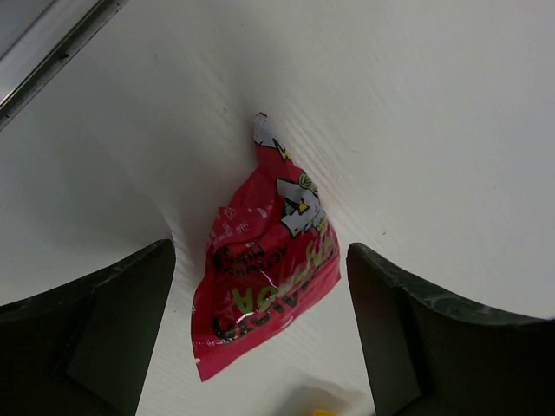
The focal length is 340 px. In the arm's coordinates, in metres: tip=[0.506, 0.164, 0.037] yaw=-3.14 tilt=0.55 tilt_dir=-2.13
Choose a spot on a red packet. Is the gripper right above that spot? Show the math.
Red packet: at (272, 263)
Going straight down, the gripper lands at: (258, 249)
Offset right in the image ≈ -0.001 m
Offset up in the image ≈ 0.005 m (as if seen from straight overhead; perspective puts the point's pixel below the landing spot)
Image right, in the arm's axes = (cos(yaw), sin(yaw)) = (cos(-3.14), sin(-3.14)) = (-1.000, -0.002)
Image up, in the arm's axes = (-sin(yaw), cos(yaw)) = (0.002, -1.000)
Move = offset right * image right + offset up * image up = -0.001 * (-1.000, -0.002) + 0.005 * (0.002, -1.000) = (0.001, -0.005) m
New position = tip + move = (0.506, 0.164) + (0.001, -0.005) = (0.507, 0.159) m
Distance to move = sqrt(0.001^2 + (-0.005)^2) = 0.005 m
Lined up (within 0.02 m)? 0.005 < 0.02, so yes
